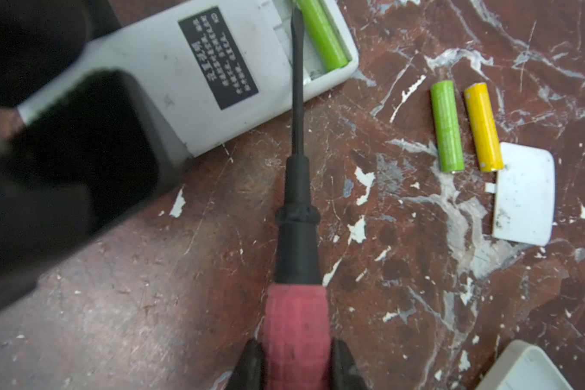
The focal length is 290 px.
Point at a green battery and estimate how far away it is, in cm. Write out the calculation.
Position in the image: (447, 125)
Opposite edges: (440, 81), (453, 172)
Apparent size = √((453 − 440)² + (172 − 81)²) = 92 px
Actual size ≈ 4.3 cm
Depth = focal length × actual size / apparent size = 290 × 4.3 / 92 = 13.6 cm
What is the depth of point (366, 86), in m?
0.15
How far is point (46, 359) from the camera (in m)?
0.11
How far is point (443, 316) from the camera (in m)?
0.15
